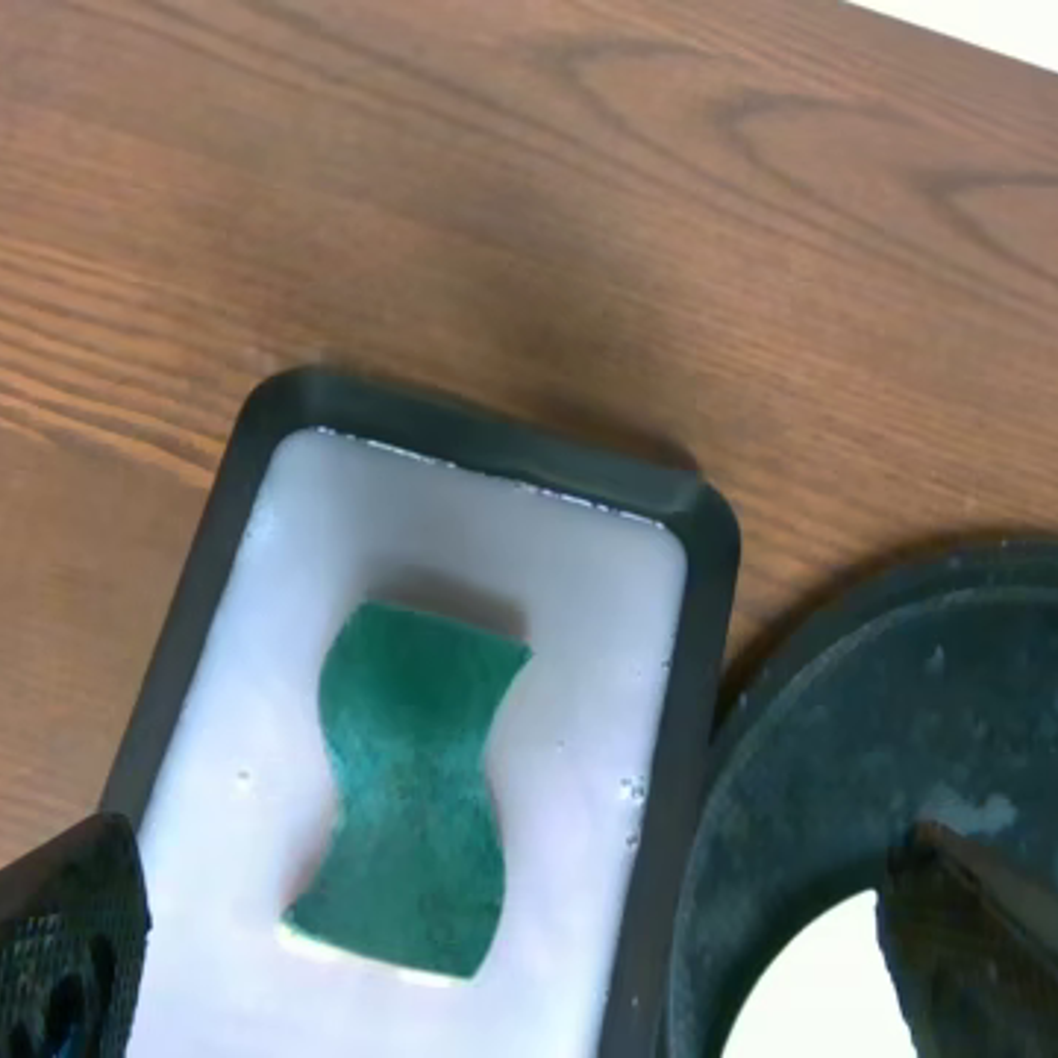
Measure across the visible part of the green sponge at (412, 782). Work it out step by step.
Actual size ≈ 11.3 cm
Opposite edges: (387, 958), (437, 615)
Size in pixels = √((437 - 387)² + (958 - 615)²) = 347 px
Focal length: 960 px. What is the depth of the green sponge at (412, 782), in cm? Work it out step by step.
Depth = focal length × actual size / size in pixels = 960 × 11.3 / 347 = 31.3 cm
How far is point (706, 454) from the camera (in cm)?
40.4
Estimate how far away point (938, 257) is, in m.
0.454
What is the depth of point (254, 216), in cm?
40.5
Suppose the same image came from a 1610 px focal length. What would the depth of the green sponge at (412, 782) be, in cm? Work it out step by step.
Depth = focal length × actual size / size in pixels = 1610 × 11.3 / 347 = 52.4 cm
